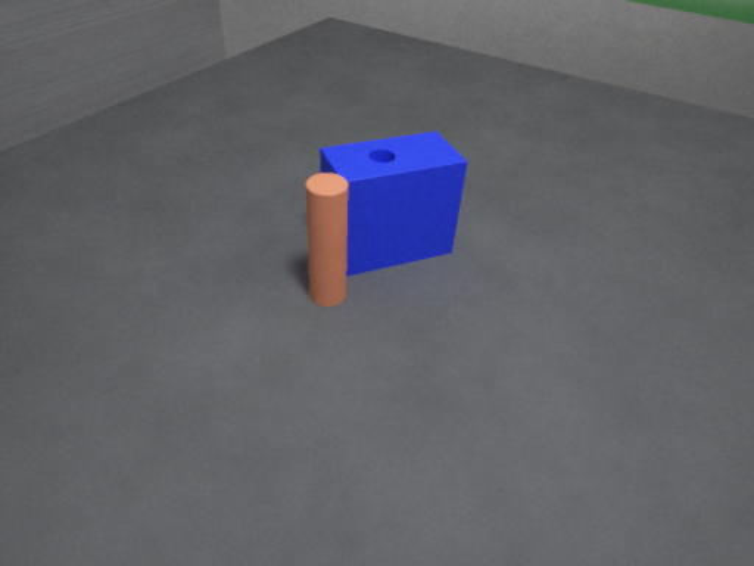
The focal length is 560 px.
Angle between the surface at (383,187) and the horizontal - 90 deg
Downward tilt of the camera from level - 41 deg
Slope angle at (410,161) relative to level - 0 deg
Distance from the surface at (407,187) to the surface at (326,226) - 2 inches
